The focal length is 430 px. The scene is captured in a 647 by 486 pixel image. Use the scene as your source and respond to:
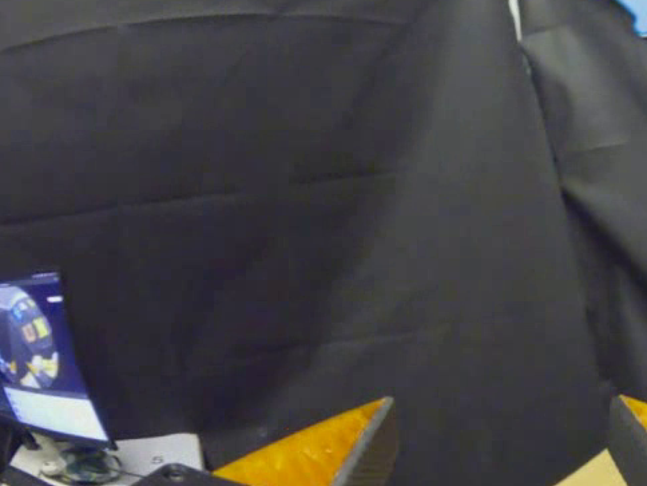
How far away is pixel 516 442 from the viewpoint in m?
0.85

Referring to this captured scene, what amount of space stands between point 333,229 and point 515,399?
59.0 centimetres

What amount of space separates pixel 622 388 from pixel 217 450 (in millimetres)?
999

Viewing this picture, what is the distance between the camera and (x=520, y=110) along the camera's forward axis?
35.56 inches

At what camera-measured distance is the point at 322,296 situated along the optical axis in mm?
862

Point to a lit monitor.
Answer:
[26,355]

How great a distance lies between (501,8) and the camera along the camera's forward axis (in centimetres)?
91.2

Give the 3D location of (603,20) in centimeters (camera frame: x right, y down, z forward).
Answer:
(60.9, -62.4, 73.5)

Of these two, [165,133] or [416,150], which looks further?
[416,150]

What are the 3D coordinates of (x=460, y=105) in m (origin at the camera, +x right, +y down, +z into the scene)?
(0.290, -0.355, 0.885)

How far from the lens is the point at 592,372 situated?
0.87 metres

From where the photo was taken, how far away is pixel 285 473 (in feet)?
0.34

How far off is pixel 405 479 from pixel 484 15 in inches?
51.53

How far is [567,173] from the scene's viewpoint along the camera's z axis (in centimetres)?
89.8

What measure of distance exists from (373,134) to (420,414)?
68.0 cm

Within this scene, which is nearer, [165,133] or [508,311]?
[165,133]

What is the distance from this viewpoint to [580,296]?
0.88 m
